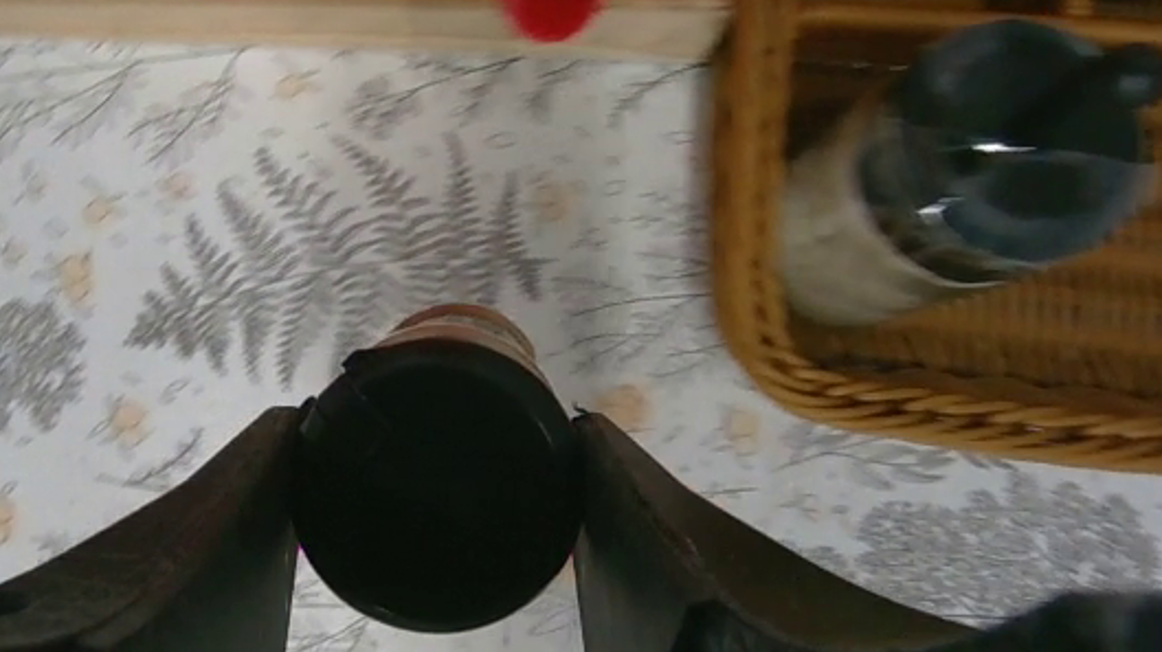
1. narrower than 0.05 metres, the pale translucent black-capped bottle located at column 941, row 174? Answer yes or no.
no
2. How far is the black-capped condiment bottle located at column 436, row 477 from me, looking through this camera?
around 0.128 metres
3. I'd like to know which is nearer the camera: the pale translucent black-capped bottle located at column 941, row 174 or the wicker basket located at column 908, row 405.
the pale translucent black-capped bottle
